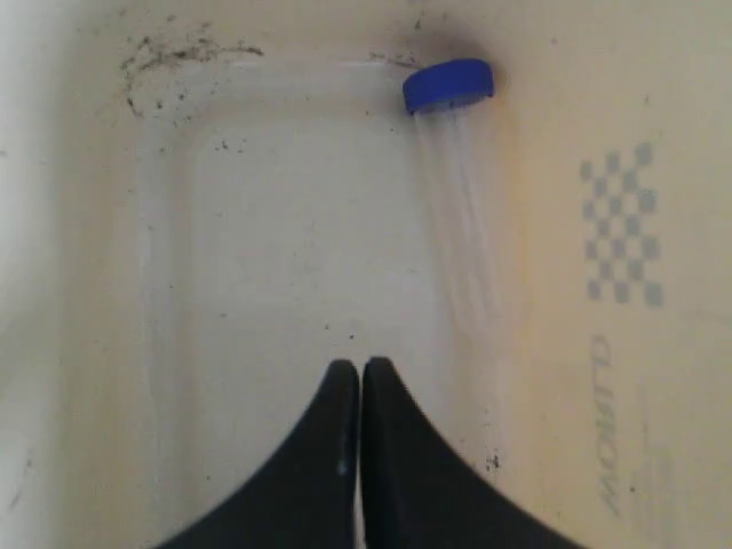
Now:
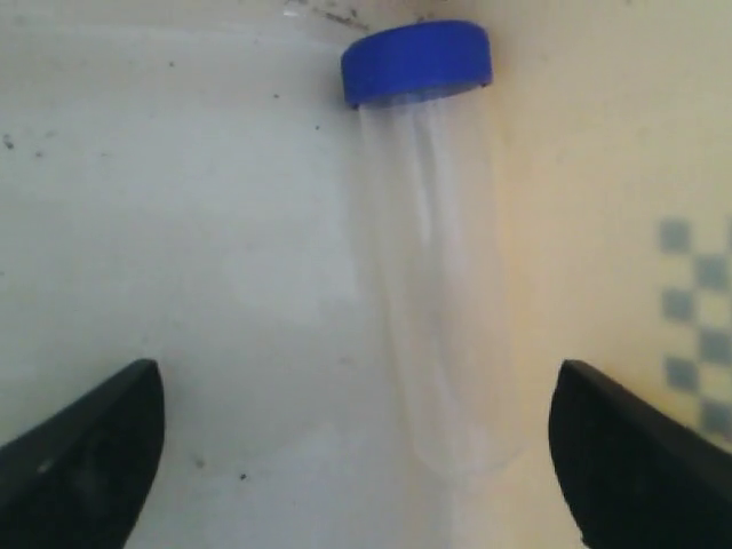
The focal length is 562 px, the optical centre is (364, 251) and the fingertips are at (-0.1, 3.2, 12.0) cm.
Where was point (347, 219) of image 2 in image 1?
[411, 185]
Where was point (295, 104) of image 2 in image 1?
[379, 117]
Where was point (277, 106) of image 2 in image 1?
[369, 119]
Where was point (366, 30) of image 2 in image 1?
[417, 68]
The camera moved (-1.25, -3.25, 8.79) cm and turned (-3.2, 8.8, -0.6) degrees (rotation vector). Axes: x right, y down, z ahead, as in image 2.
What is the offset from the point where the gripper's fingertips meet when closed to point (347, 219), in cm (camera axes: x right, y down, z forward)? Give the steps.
Match in image 1: (411, 185)
Lens distortion: small
With the camera's turn undone = (411, 185) rotated by (3.2, -8.8, 0.6) degrees = (325, 153)
Parallax in y = 153 - 219 = -66 px
Pixels from centre = 153 - 251 = -98 px
Depth = (focal length * move down - pixels from centre * move ahead) / parallax = (562 * (-3.25) - (-98) * 8.79) / (-66) = (-1826.5 - (-861.42)) / (-66) = -965.08 / (-66) = 14.6 cm
Right of the camera = (x - centre x) * depth / focal length = (347 - 364) * 14.6 / 562 = -0.4 cm
Down from the camera = (y - centre y) * depth / focal length = (219 - 251) * 14.6 / 562 = -0.8 cm
Offset = (right, down, depth) - fingertips = (-0.4, -0.8, 14.6) - (-0.1, 3.2, 12.0) = (-0.3, -4.0, 2.6) cm
Between the fingers? no
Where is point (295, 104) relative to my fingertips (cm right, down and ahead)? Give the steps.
Match in image 1: (379, 117)
Lens distortion: small, but there's too little parallax to triangulate reliably
Depth ~ 13.7 cm
Right of the camera = (x - centre x) * depth / focal length = (295 - 364) * 13.7 / 562 = -1.7 cm
Down from the camera = (y - centre y) * depth / focal length = (104 - 251) * 13.7 / 562 = -3.6 cm
Offset = (right, down, depth) - fingertips = (-1.7, -3.6, 13.7) - (-0.1, 3.2, 12.0) = (-1.6, -6.8, 1.7) cm
Between the fingers? no
